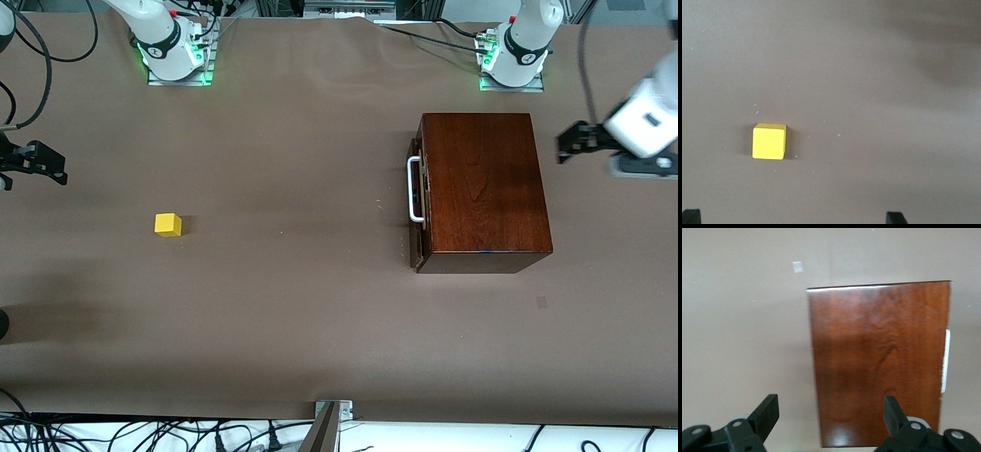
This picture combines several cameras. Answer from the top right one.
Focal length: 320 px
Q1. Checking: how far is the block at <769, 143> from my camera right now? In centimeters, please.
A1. 48.6 centimeters

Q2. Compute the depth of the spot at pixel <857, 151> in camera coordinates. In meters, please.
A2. 0.554 meters

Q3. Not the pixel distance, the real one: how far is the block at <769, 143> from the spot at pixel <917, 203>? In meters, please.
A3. 0.289 meters

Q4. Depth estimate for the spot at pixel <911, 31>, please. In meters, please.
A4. 0.532 meters

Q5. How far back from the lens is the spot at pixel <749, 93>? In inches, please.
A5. 20.9 inches

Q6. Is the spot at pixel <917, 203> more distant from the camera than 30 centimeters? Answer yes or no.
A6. yes

